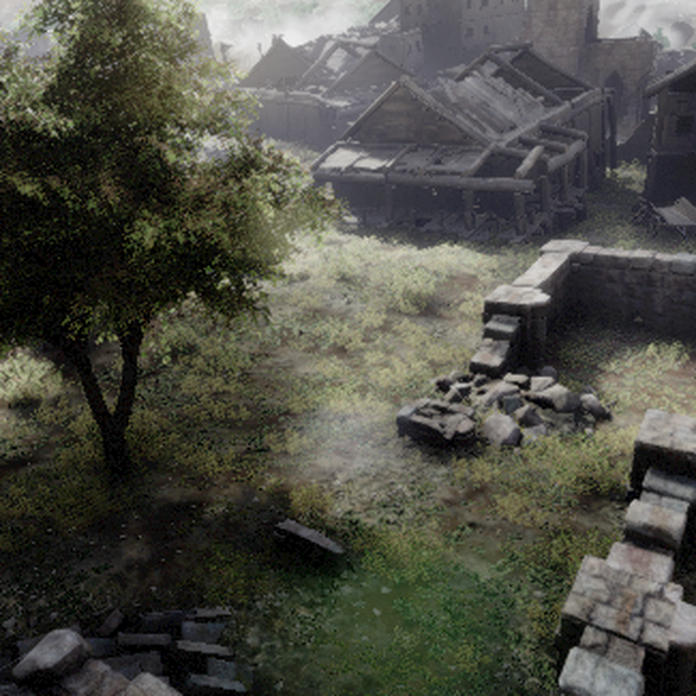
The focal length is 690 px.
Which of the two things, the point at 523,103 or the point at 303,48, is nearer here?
the point at 523,103

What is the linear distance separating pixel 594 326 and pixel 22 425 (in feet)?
56.5

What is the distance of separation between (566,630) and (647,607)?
1.12m

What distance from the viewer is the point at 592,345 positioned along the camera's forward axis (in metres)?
20.9

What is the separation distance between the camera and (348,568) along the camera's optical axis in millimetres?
12160

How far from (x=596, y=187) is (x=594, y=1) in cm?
2768

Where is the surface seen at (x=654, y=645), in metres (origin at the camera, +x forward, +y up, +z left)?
(9.00, -3.72, -3.83)

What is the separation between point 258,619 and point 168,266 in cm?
605

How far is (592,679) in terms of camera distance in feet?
28.0

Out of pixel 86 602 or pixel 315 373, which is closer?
pixel 86 602

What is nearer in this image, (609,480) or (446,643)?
(446,643)

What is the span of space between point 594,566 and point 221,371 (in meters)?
11.6

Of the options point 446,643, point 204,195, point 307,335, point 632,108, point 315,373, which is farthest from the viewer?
point 632,108

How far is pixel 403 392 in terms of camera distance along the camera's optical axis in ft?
59.1

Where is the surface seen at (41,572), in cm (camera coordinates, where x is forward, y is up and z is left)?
(1158, -381, 524)

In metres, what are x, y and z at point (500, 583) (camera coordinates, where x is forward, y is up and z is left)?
(11.95, -3.97, -2.55)

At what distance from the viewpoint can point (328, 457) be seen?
15.2m

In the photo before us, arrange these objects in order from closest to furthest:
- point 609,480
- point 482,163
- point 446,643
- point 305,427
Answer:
1. point 446,643
2. point 609,480
3. point 305,427
4. point 482,163

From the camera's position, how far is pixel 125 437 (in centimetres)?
1553

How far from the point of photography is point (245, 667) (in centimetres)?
1018

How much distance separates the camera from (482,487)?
14.5 m

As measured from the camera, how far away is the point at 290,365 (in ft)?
64.7

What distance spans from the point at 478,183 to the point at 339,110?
17.5 metres
